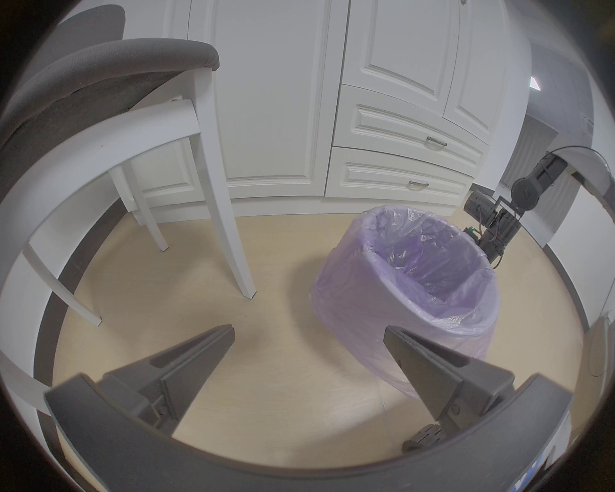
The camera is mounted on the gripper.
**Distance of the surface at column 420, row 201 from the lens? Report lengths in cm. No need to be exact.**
Depth: 66 centimetres.

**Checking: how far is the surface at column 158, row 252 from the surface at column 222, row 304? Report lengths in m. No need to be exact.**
About 0.34 metres.

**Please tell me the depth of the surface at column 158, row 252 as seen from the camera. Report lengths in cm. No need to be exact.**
Approximately 45 centimetres.

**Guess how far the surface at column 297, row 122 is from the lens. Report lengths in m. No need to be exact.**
Roughly 0.40 metres from the viewpoint.

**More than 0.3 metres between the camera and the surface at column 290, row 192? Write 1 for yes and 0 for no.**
1

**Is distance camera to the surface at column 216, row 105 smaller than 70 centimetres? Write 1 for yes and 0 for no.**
1

